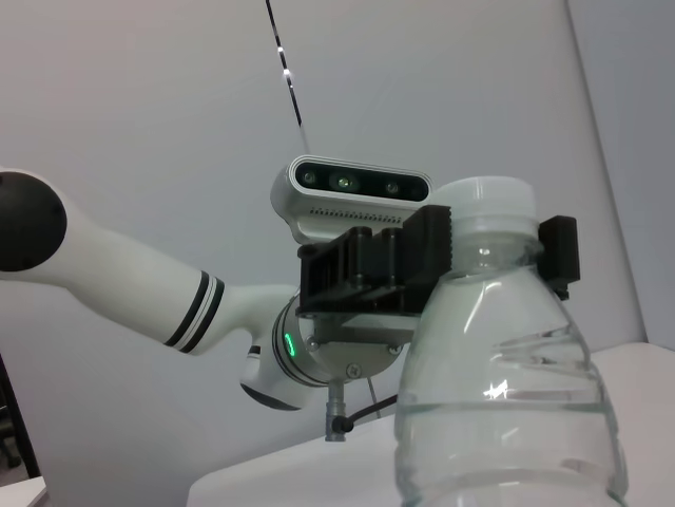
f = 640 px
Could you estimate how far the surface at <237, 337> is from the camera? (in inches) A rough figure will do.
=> I'd say 30 inches.
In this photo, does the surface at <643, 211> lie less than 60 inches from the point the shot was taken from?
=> yes
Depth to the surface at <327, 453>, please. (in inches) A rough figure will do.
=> 29 inches.
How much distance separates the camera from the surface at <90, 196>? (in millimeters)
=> The camera is 730 millimeters from the surface at <90, 196>.
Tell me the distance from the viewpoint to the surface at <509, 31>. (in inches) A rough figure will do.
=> Maybe 31 inches.
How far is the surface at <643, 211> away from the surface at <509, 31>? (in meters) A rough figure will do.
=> It's about 0.27 meters.
